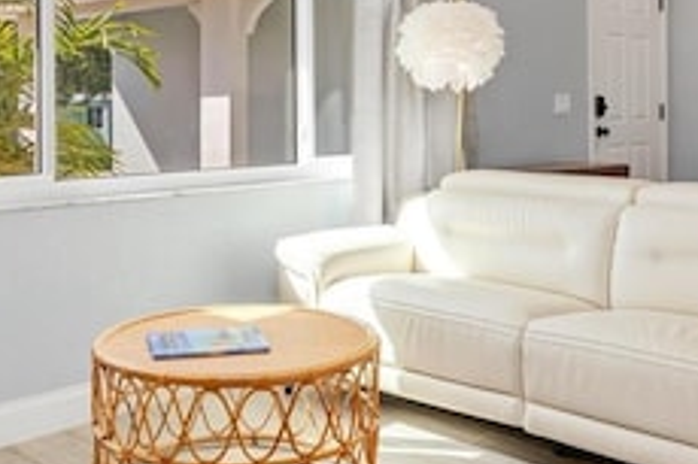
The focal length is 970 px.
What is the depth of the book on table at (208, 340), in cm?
255.7
